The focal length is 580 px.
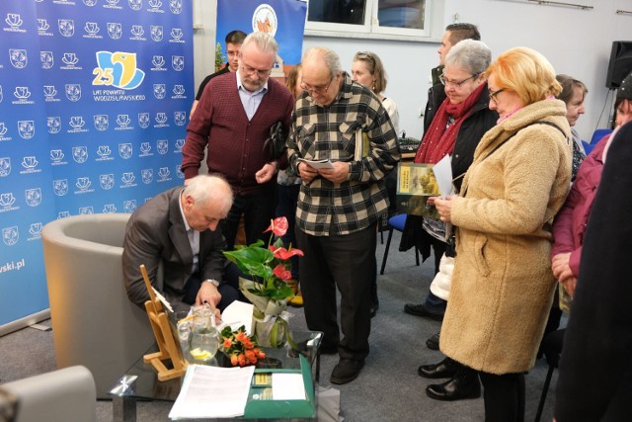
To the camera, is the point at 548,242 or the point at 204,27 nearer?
the point at 548,242

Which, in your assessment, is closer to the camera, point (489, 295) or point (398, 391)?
point (489, 295)

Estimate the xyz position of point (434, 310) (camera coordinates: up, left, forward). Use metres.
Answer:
(-0.60, -0.71, 3.50)

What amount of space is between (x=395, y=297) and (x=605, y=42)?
5.30m

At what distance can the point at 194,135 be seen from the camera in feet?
10.1

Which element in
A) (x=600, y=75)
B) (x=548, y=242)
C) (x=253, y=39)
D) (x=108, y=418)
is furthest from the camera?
(x=600, y=75)

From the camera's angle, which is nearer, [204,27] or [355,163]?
[355,163]

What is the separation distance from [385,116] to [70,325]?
1599 mm

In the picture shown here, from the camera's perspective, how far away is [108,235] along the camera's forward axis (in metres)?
2.65

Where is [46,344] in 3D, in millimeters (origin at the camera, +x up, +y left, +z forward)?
(-688, 1389, 3006)

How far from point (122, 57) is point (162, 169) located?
0.78 m

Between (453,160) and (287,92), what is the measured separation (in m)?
1.11

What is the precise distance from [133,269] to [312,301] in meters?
0.94

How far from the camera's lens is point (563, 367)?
890 millimetres

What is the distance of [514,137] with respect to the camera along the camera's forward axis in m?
1.79

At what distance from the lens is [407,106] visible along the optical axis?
588cm

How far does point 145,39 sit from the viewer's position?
3.62 metres

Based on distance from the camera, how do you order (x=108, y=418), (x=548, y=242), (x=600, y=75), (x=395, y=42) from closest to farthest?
(x=548, y=242)
(x=108, y=418)
(x=395, y=42)
(x=600, y=75)

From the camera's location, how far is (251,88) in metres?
2.95

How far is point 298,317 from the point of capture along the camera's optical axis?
342 cm

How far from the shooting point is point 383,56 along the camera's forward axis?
5.59m

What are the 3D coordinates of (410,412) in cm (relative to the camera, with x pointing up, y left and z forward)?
(-88, -41, 253)

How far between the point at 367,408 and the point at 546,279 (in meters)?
1.05
